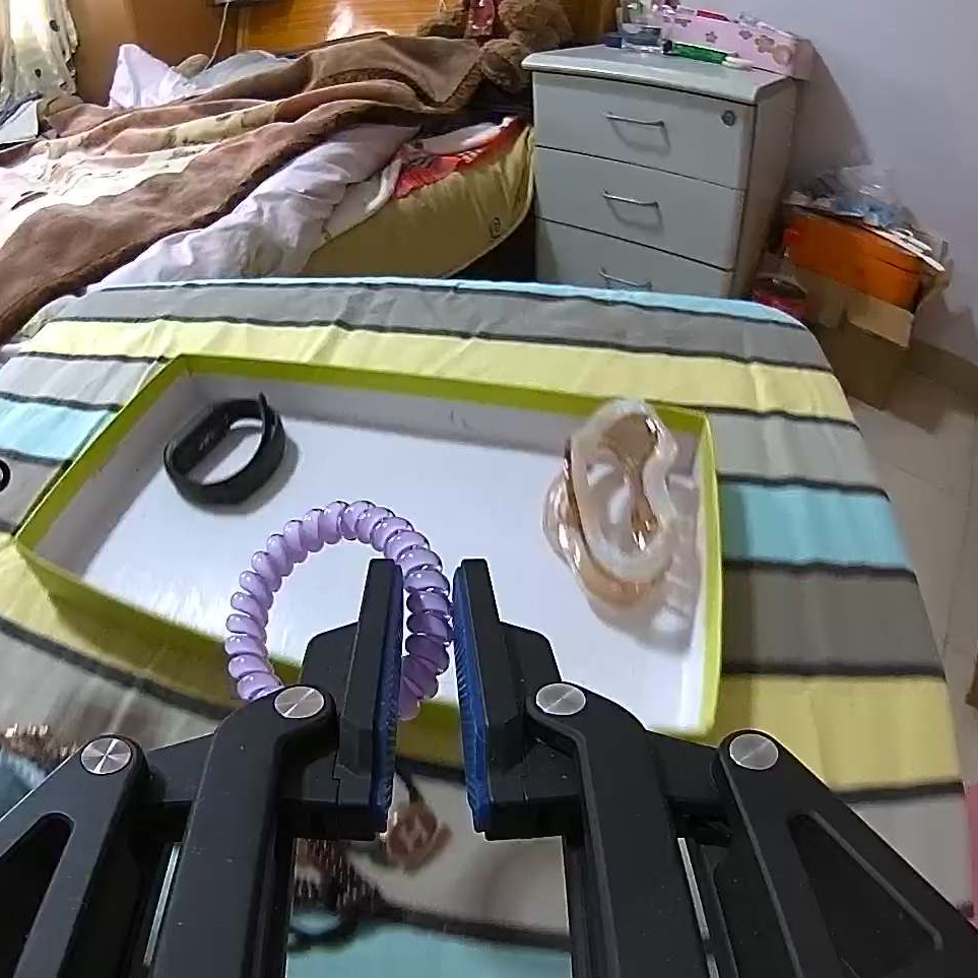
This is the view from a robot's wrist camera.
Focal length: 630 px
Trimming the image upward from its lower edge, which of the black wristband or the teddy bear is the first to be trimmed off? the black wristband
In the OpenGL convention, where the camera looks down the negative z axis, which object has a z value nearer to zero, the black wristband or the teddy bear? the black wristband
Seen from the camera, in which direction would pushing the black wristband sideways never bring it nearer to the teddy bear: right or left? left
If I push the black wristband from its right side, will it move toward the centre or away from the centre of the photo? away from the centre
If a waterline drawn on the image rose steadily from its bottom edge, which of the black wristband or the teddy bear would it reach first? the black wristband
